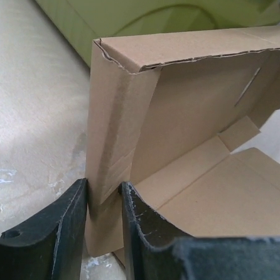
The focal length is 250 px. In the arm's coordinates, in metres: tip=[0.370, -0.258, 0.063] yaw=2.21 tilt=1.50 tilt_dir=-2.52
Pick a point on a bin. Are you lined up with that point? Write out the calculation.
Bin: pixel (164, 12)
Going straight down, the gripper lands at: (104, 186)
Gap right in the image ~ 0.022 m
Gap up in the image ~ 0.105 m
Image right, in the arm's axes = (cos(yaw), sin(yaw)) = (cos(2.21), sin(2.21)) = (-0.597, 0.803)
Image up, in the arm's axes = (-sin(yaw), cos(yaw)) = (-0.803, -0.597)
Move = gap right * image right + gap up * image up = 0.022 * (-0.597, 0.803) + 0.105 * (-0.803, -0.597) = (-0.097, -0.045) m
Goal = tip + move = (0.370, -0.258) + (-0.097, -0.045) = (0.273, -0.303) m
Distance to move = sqrt((-0.097)**2 + (-0.045)**2) = 0.107 m
Lined up (within 0.02 m)? 0.107 >= 0.02, so no
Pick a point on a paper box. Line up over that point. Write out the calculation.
Paper box: pixel (196, 112)
Going straight down, the gripper lands at: (104, 186)
Gap right in the image ~ 0.075 m
Gap up in the image ~ 0.076 m
Image right, in the arm's axes = (cos(yaw), sin(yaw)) = (cos(2.21), sin(2.21)) = (-0.597, 0.803)
Image up, in the arm's axes = (-sin(yaw), cos(yaw)) = (-0.803, -0.597)
Move = gap right * image right + gap up * image up = 0.075 * (-0.597, 0.803) + 0.076 * (-0.803, -0.597) = (-0.106, 0.015) m
Goal = tip + move = (0.370, -0.258) + (-0.106, 0.015) = (0.264, -0.243) m
Distance to move = sqrt((-0.106)**2 + 0.015**2) = 0.107 m
Lined up before the move (within 0.02 m)? 0.107 >= 0.02, so no
